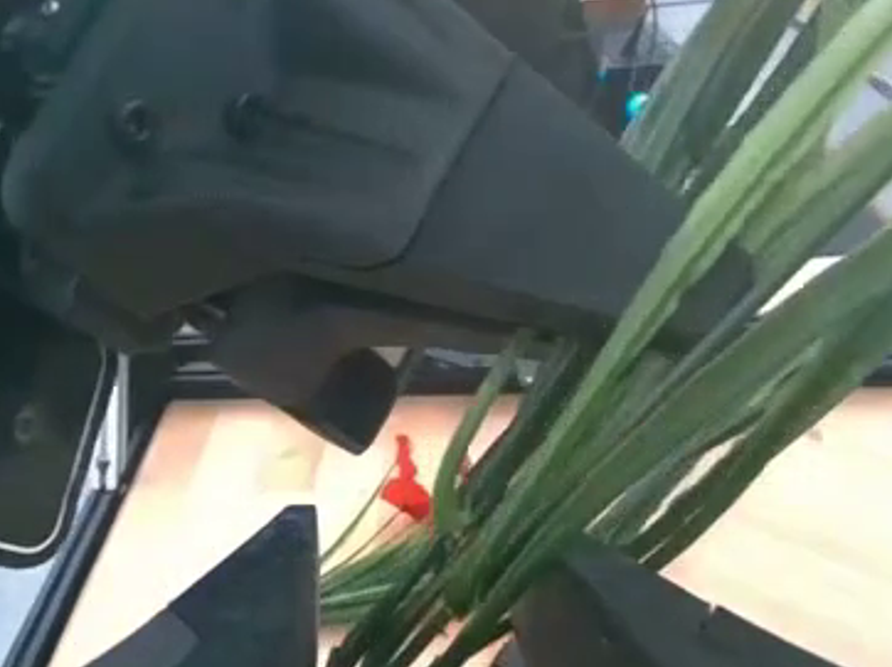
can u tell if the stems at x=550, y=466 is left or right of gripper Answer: Right.
